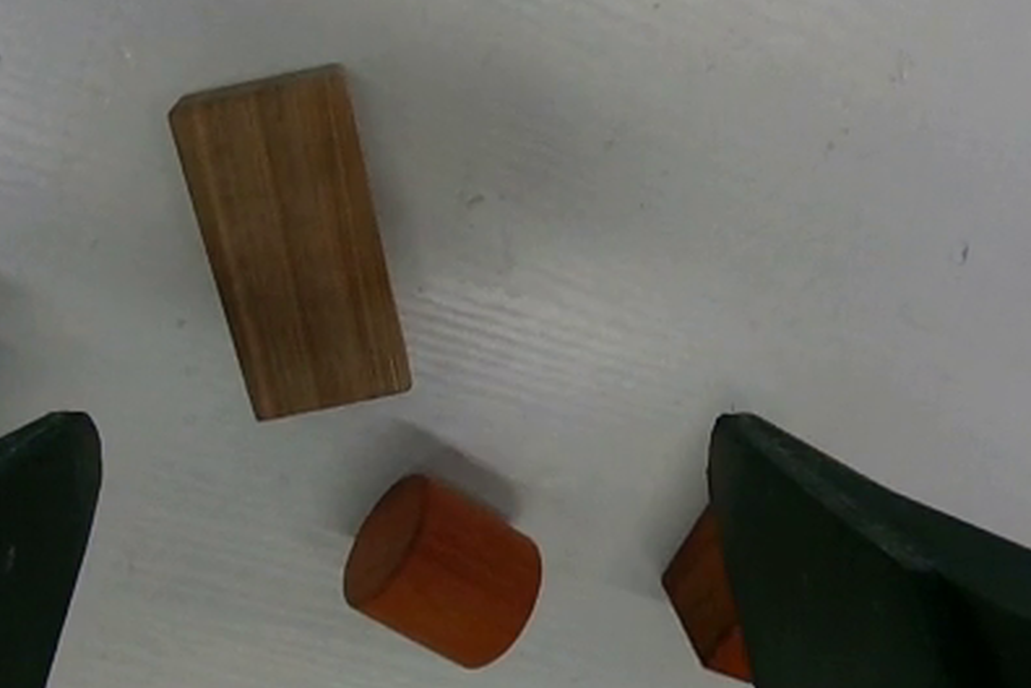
Give me the width of the dark brown block located at (266, 149), please. Measure in cm. No need to be exact.
-> 3 cm
Estimate the physical length of the dark brown block located at (266, 149) from the picture.
A. 12 cm
B. 6 cm
-> B
Checking: how far is the dark brown block located at (266, 149) from my camera right now?
A. 37 cm
B. 17 cm
C. 8 cm
D. 4 cm
-> B
